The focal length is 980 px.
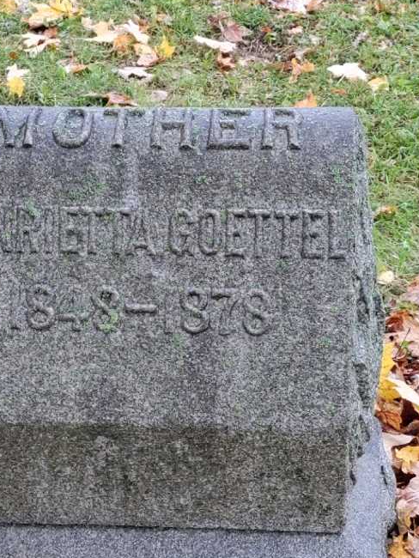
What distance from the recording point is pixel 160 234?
2.24 metres

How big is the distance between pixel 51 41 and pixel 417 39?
7.01 ft

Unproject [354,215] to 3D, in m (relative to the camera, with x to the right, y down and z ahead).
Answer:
(0.33, -0.14, 2.25)

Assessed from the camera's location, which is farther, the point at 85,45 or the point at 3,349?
the point at 85,45

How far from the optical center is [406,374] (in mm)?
3757

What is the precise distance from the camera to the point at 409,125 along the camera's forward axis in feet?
17.1

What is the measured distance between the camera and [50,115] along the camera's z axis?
2313 millimetres

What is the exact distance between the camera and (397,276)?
431cm

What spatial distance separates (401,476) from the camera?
10.6ft

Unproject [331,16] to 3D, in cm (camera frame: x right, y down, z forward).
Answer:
(73, -157, 607)

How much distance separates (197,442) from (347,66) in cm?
372

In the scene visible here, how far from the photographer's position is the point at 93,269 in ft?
7.40

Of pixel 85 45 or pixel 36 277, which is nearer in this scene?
pixel 36 277

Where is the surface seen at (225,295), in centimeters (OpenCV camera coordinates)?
(4, 4, 226)

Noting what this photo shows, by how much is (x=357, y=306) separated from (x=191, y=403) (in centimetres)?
48

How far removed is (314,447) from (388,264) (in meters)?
2.16

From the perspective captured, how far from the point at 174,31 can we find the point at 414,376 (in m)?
3.03

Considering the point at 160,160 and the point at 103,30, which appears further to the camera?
the point at 103,30

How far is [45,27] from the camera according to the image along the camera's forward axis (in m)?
5.94

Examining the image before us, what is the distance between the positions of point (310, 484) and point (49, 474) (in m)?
0.64

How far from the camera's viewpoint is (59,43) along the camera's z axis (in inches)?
227
